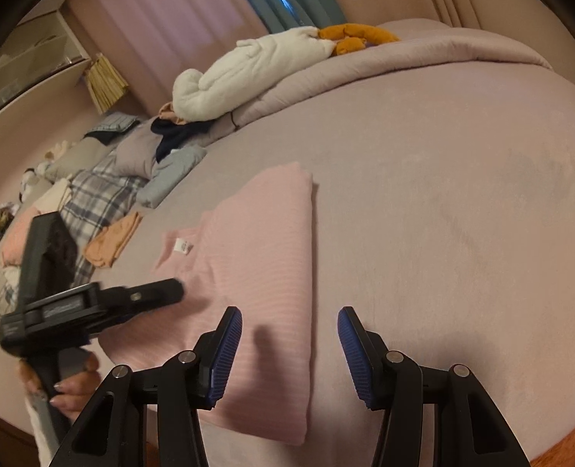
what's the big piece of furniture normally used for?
it's normally used for sleeping or lying down on.

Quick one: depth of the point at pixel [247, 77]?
Around 539 millimeters

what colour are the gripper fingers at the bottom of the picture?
they're black.

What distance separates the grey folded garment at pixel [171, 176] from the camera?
Around 599 millimeters

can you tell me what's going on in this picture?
a black gripper is over a bed with a pink garment lying near the edge, while another gripper reaches in from the left and pillows and folded clothes sit further back.

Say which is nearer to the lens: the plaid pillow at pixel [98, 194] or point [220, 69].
Point [220, 69]

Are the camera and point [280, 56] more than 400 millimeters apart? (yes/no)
Yes

